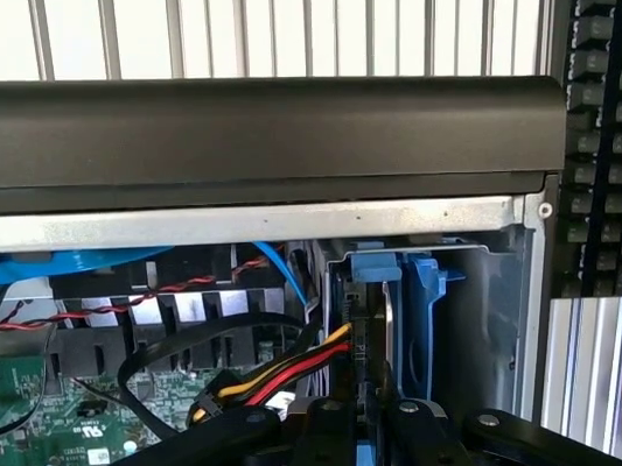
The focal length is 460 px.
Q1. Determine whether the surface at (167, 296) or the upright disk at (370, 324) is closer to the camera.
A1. the upright disk at (370, 324)

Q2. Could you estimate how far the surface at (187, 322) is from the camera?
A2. 9 in

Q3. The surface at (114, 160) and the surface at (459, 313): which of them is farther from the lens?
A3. the surface at (459, 313)

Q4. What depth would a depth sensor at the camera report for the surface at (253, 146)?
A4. 5 in

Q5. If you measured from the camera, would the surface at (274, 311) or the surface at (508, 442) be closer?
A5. the surface at (508, 442)

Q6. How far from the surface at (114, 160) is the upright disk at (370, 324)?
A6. 4 in

